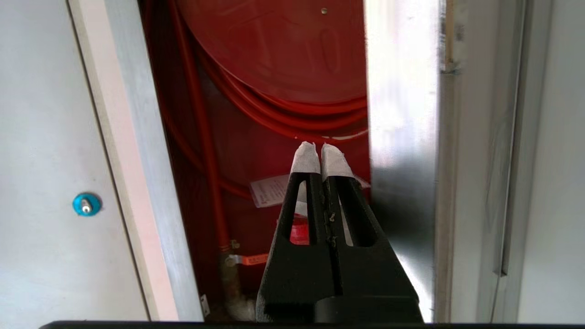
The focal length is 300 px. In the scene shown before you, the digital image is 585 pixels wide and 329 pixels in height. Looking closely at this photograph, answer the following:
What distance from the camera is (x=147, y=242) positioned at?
2.066ft

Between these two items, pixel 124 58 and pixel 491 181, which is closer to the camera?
pixel 124 58

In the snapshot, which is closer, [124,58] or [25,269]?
[124,58]

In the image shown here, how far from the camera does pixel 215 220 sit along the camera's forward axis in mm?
557

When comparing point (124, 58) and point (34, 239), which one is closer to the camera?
point (124, 58)

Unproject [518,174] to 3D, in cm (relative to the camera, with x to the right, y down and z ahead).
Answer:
(43.3, 1.9, 56.2)

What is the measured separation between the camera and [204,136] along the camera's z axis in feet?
1.696

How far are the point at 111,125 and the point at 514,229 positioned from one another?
0.826 m

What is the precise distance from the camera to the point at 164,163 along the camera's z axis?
0.420 meters

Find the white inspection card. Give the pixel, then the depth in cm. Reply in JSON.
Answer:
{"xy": [269, 192], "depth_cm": 51.8}

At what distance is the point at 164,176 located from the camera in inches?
16.71

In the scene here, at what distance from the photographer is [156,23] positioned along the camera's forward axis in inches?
17.60

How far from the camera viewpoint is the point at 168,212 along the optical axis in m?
0.437

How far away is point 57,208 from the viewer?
23.63 inches

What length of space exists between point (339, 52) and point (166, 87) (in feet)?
0.919

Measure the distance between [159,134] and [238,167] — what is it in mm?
222

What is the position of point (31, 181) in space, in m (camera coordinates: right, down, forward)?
(-0.515, 0.034, 0.579)

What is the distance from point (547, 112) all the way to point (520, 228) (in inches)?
9.09
